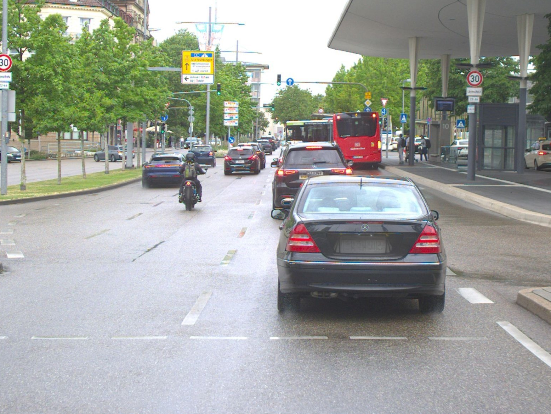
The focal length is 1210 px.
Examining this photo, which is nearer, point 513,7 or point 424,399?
point 424,399

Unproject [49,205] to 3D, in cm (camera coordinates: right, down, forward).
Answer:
(-630, -4, 3369)

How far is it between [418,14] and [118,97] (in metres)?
14.5

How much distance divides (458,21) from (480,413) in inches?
2103

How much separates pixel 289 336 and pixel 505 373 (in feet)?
7.70

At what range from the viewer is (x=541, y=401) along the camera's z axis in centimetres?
783

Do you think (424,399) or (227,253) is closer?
(424,399)

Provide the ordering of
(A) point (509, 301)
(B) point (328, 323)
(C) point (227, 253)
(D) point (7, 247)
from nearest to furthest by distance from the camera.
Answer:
(B) point (328, 323), (A) point (509, 301), (C) point (227, 253), (D) point (7, 247)

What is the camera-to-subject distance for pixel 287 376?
8.66m

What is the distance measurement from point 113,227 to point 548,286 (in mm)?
13748

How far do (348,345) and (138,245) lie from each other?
10.8m

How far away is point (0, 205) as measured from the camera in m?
33.9

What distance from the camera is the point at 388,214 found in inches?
443

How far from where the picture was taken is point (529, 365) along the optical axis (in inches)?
361

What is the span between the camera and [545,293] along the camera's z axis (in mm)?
12745

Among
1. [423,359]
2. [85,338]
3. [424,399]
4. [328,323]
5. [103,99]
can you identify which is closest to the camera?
[424,399]

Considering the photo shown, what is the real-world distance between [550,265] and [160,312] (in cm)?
689

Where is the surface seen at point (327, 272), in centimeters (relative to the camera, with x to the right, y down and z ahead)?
(47, 60, 1113)

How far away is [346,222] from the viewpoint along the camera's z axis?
11.1 meters

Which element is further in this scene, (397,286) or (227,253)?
(227,253)

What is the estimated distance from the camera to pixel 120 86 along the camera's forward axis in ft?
204

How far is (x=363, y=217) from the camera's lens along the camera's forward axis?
36.7 ft

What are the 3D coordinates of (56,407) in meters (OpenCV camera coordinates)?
(-1.36, 1.24, 7.53)
